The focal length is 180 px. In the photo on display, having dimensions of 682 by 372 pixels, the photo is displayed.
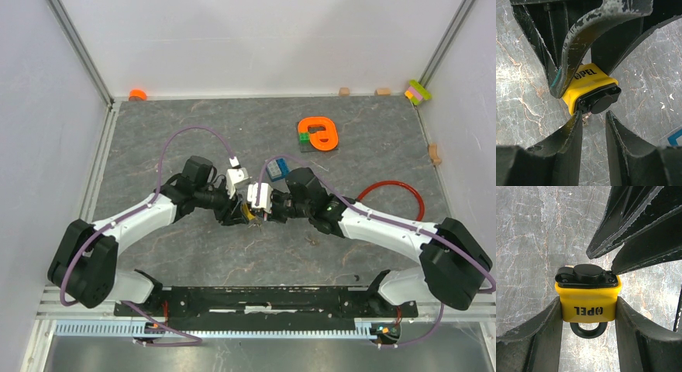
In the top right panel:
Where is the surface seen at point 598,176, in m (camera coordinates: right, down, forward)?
(0.014, 0.119, 0.255)

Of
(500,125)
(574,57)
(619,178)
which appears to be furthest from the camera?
(500,125)

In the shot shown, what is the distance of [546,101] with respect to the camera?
0.829ft

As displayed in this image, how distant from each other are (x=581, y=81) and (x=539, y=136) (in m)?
0.130

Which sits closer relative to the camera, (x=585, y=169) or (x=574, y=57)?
(x=574, y=57)

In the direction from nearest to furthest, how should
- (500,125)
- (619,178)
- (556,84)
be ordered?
(619,178) → (556,84) → (500,125)

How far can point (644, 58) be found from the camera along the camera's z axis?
11.86 inches

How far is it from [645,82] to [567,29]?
0.222 metres

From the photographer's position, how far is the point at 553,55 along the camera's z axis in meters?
0.128

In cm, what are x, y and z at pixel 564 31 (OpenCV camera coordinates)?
(-1.5, -3.6, 10.7)

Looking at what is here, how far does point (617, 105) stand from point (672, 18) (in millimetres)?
180

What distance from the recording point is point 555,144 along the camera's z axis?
0.263 feet

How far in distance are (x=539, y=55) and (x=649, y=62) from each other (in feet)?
0.699

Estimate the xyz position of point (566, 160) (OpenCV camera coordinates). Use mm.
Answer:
(-8, 25, 66)

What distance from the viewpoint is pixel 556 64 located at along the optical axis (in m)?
0.132

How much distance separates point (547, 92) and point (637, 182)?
0.714 feet

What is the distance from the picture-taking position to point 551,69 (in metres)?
0.144

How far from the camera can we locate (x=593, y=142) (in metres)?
0.260

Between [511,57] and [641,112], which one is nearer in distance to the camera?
[511,57]

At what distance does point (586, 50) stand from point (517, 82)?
0.561ft

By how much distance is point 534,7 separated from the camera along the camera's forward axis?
11.1 centimetres

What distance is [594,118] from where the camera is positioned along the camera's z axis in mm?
265

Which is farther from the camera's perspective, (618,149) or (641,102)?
(641,102)
